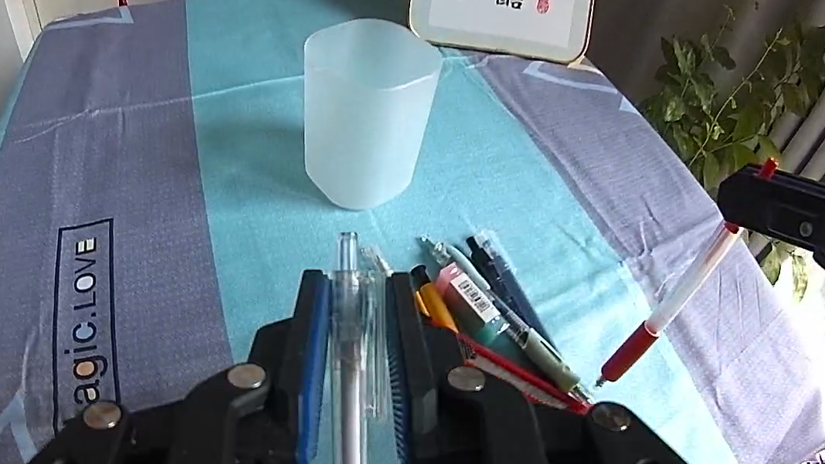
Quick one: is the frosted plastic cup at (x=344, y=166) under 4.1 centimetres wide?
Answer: nope
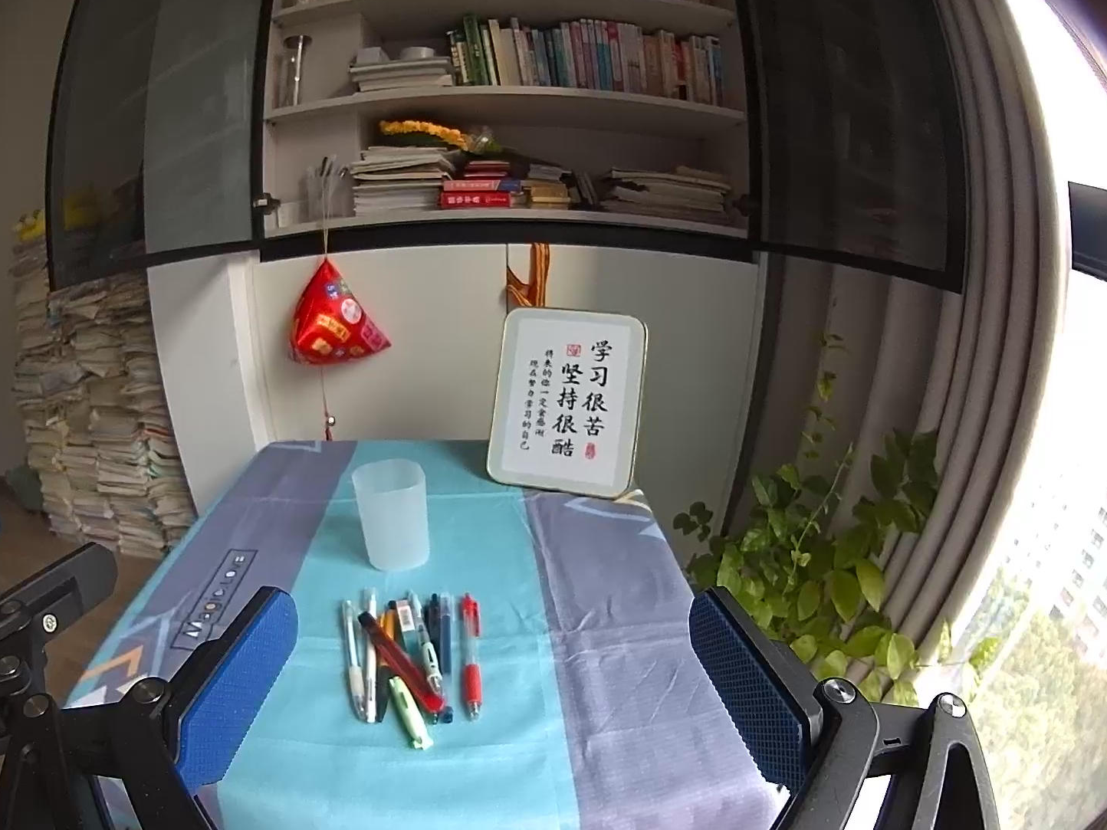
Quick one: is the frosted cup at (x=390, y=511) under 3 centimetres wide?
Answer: nope
